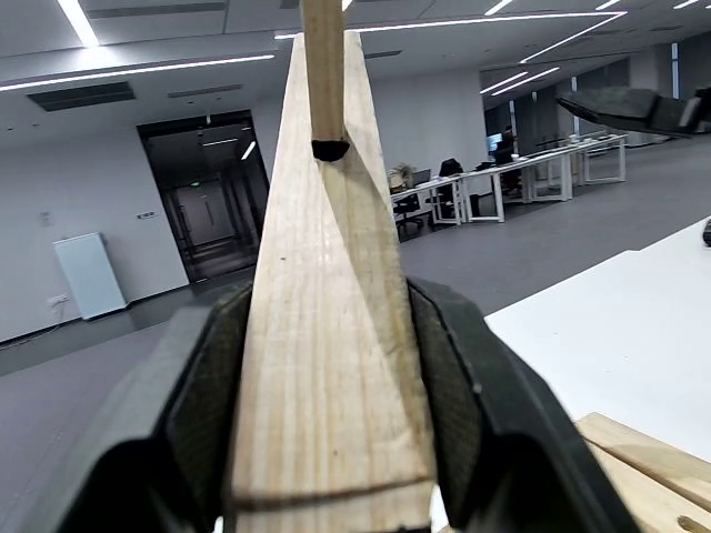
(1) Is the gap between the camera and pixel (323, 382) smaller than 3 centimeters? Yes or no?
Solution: No.
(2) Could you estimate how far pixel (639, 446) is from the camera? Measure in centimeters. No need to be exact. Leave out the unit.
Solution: 25
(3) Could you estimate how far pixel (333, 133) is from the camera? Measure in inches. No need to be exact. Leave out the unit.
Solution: 4
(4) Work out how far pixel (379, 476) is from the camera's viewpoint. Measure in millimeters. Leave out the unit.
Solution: 62
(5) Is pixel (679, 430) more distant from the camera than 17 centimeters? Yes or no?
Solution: Yes.
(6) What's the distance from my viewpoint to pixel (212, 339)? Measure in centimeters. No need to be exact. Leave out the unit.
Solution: 7
